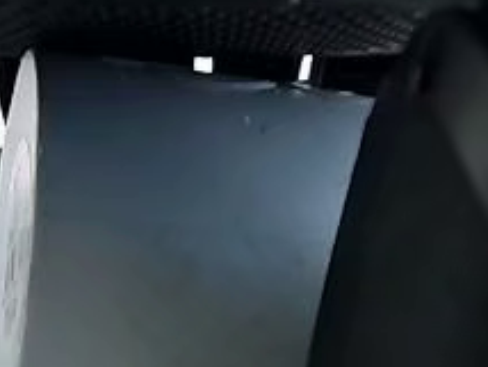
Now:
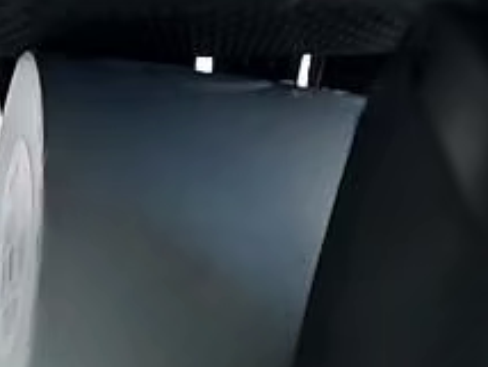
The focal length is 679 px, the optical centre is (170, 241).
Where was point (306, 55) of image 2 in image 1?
on the gripper
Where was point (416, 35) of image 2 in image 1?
on the gripper
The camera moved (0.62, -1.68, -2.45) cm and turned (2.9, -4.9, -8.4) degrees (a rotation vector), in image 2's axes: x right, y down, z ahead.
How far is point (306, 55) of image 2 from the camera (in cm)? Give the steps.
Match in image 1: it moves with the camera, so can't triangulate
Depth by eye ≈ 8.1 cm
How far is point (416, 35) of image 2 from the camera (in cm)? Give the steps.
Match in image 1: it moves with the camera, so can't triangulate
Depth by eye ≈ 5.7 cm
